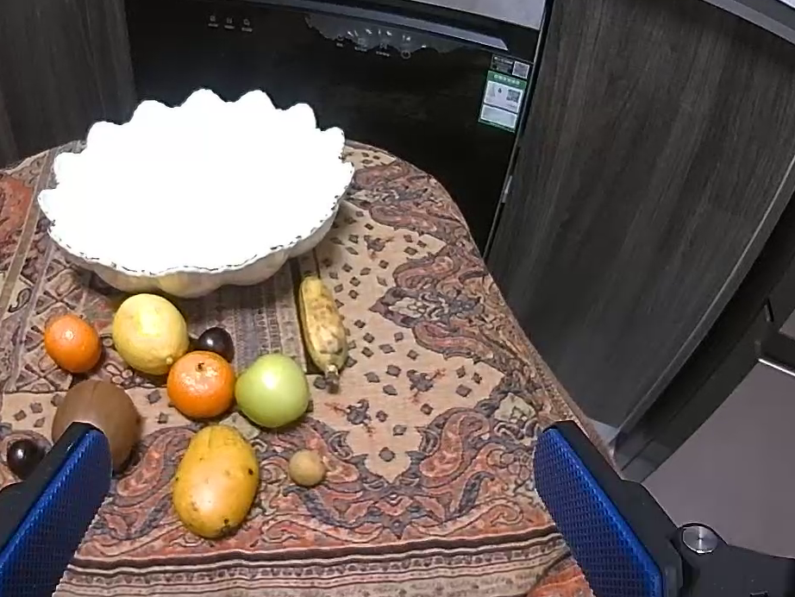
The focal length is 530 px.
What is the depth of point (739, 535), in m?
0.540
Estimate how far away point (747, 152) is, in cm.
43.1
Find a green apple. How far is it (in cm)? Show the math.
Position in the image: (272, 388)
Endpoints: (247, 417), (299, 366)
Apparent span = sqrt((299 - 247)^2 + (417 - 366)^2) = 73 px
Real span: about 4.8 cm
Distance = focal length * real span / apparent span = 530 * 4.8 / 73 = 34.8 cm
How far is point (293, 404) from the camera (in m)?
0.333
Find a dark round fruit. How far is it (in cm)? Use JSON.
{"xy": [23, 455], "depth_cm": 30.1}
